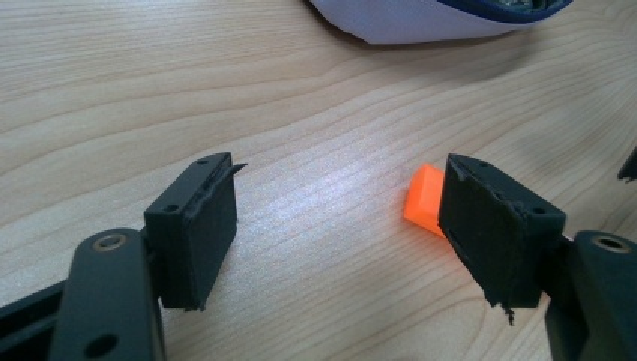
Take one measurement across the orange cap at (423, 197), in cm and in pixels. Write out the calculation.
Actual size ≈ 2.5 cm
Edges: (423, 164), (423, 227)
Size in pixels = 227 − 164 = 63 px
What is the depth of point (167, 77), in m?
0.133
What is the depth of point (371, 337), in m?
0.105
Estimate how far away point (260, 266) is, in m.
0.106
